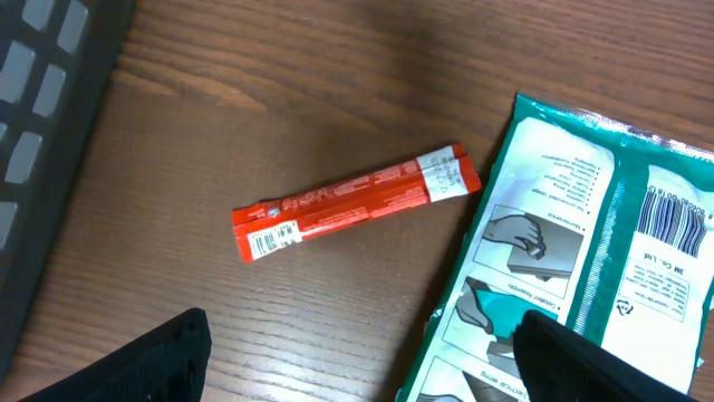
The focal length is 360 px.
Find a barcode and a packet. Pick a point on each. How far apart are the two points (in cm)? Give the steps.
Barcode: pixel (671, 217), depth ≈ 20.3 cm
Packet: pixel (291, 219), depth ≈ 22.4 cm
Gap in the image plane ≈ 21.8 cm
Depth gap = 22.4 - 20.3 = 2.1 cm
Total distance = √(gap in the image plane² + depth gap²) = √(21.8² + 2.1²) = 21.9 cm
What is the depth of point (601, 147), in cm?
22.4
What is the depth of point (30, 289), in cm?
21.8
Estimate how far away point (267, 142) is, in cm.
23.8
